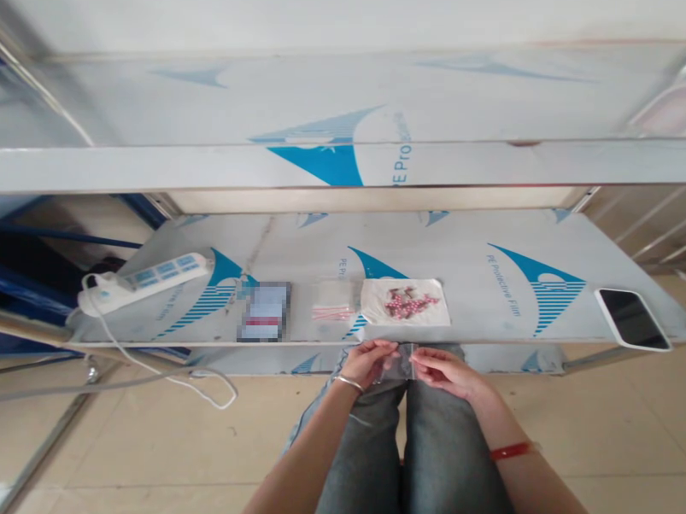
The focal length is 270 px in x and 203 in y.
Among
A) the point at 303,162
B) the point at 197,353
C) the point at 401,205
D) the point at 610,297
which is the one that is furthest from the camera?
the point at 197,353

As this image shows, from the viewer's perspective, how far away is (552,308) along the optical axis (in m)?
0.501

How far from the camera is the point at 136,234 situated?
949mm

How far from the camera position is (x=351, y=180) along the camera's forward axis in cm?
16.5

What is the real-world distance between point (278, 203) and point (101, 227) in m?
0.615

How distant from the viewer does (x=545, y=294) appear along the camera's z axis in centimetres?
52.8

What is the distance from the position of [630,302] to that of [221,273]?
2.862ft

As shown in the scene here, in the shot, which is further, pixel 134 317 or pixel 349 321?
pixel 134 317

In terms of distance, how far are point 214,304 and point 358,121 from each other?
0.557 meters

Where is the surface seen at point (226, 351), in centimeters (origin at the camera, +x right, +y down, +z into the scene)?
(-36.2, 39.5, 89.9)

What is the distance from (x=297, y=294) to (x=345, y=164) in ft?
1.597

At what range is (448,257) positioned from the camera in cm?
63.6

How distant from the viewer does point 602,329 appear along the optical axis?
458 millimetres

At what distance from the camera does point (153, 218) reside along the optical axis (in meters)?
0.846

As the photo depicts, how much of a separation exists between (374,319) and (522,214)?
23.46 inches

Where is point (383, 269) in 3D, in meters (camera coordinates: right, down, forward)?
(0.097, 0.038, 0.627)

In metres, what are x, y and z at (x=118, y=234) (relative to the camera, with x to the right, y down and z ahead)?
(-0.715, -0.099, 0.943)

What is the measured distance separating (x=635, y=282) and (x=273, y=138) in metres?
0.751

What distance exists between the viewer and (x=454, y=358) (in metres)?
0.422

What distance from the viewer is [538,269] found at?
1.893 ft

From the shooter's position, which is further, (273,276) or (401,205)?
(401,205)

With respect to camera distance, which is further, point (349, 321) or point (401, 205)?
point (401, 205)

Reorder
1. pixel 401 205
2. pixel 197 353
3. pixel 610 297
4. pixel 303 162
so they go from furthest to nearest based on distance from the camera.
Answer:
pixel 197 353 > pixel 401 205 > pixel 610 297 > pixel 303 162
